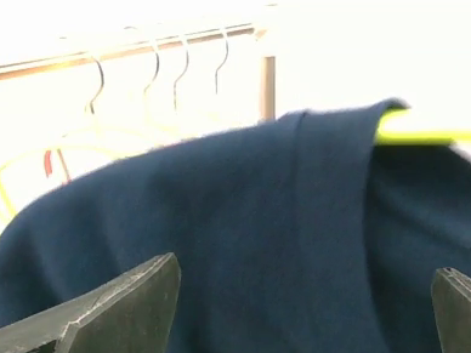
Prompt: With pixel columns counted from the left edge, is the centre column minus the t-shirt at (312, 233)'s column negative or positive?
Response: Negative.

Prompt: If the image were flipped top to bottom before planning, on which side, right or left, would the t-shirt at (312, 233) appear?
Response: Right.

